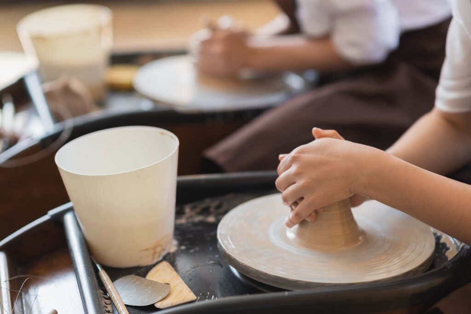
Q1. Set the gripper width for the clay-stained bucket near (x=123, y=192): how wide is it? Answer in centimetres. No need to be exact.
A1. 15

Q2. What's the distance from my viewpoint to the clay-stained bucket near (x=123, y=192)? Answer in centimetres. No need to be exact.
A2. 109

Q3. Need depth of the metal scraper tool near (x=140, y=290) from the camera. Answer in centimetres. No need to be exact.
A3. 106

